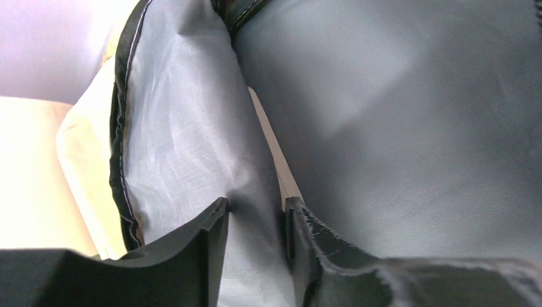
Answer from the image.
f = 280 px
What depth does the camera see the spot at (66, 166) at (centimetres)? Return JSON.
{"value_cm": 24.3}
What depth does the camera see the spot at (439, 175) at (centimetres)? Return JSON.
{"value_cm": 13.7}
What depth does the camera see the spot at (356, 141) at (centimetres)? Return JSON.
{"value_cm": 15.9}
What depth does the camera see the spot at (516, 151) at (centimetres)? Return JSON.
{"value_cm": 12.1}
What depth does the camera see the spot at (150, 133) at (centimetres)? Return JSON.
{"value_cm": 18.2}
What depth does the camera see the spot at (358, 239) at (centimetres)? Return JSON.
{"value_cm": 16.3}
